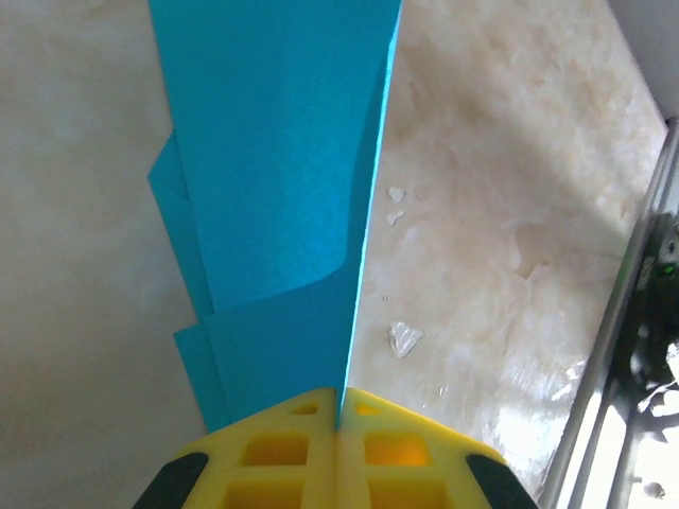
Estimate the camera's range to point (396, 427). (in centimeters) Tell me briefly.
Seen from the camera, point (396, 427) lies at a depth of 7.2 centimeters.
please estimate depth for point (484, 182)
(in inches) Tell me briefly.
Along the camera's viewing axis, point (484, 182) is 8.4 inches out.
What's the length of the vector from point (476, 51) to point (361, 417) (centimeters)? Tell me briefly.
The direct distance between point (476, 51) and point (361, 417) works out to 23.3 centimeters.
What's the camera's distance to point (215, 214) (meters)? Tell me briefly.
From where the picture was taken, point (215, 214) is about 0.123 meters away.
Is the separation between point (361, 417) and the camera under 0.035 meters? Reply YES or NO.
NO
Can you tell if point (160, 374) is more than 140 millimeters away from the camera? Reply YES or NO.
NO
